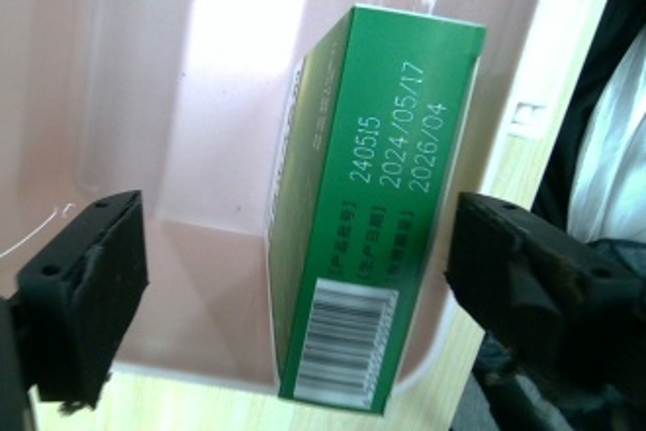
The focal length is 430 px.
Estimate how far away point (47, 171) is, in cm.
21.2
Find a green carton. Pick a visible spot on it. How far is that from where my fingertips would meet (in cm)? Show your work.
Where the fingertips would meet: pixel (296, 224), depth: about 11.4 cm
Green carton: pixel (365, 226), depth: about 10.0 cm
Forward = object depth - fingertip depth = 10.0 - 11.4 = -1.4 cm
Right of the fingertips: about 1.5 cm
Down from the fingertips: about 0.0 cm
Total distance = sqrt(forward^2 + right^2 + down^2) = sqrt((-1.4)^2 + 1.5^2 + 0.0^2) = 2.1 cm
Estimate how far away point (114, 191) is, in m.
0.238
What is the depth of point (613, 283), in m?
0.062
